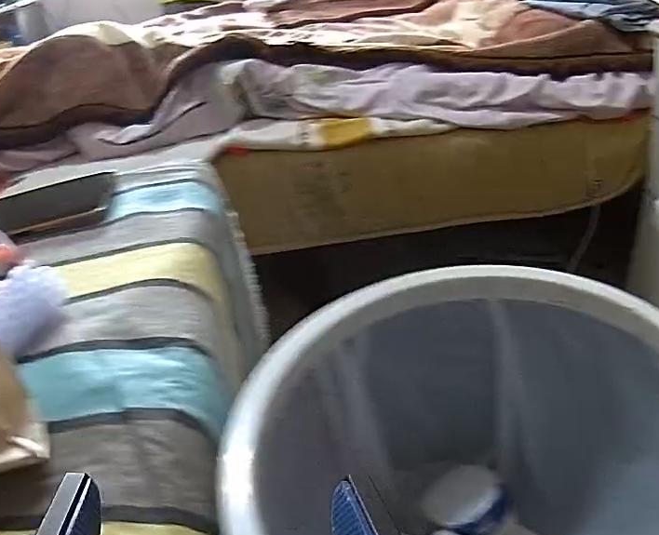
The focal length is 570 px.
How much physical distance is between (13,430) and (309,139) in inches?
27.61

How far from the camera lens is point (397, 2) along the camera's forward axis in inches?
63.33

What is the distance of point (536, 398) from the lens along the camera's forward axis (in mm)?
315

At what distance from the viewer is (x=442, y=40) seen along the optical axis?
3.661 feet

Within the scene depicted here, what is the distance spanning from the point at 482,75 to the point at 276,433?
0.84 m

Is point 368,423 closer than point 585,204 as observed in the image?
Yes

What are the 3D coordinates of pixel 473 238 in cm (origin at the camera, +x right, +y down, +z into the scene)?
(30.2, -6.5, 117.6)

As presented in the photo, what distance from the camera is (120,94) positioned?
92.5 cm

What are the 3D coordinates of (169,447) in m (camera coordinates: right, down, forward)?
(-0.064, 0.073, 0.219)

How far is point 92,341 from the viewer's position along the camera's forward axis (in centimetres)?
27.6

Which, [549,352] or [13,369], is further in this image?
[549,352]

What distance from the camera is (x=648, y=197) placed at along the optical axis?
3.007 feet

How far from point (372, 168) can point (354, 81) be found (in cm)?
17.7

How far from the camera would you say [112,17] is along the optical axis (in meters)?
2.60

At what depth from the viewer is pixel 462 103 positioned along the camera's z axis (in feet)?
2.94

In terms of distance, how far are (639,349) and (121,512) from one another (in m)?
0.26

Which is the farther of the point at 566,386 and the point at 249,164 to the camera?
the point at 249,164

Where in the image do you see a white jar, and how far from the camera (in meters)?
(467, 508), 0.296 meters
